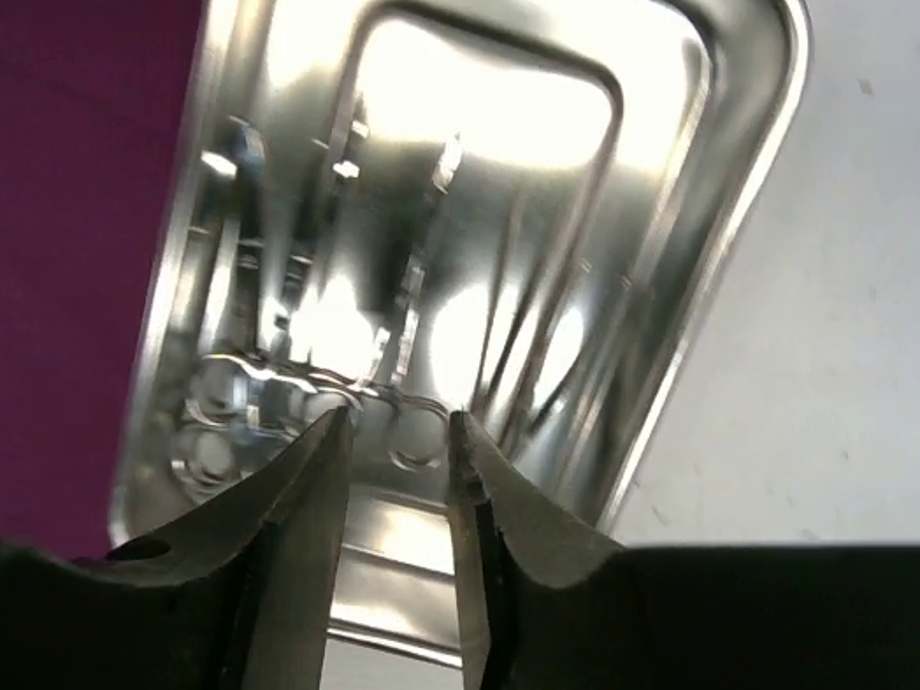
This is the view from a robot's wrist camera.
With respect to the gripper, is the cloth @ (27, 85) located on the left or on the right? Reply in plain English.
Left, as far as I can tell.
fingertips to the cloth @ (27, 85), forward component along the gripper's pointing direction only? Reply in plain English.
Around 0.121 m to go.
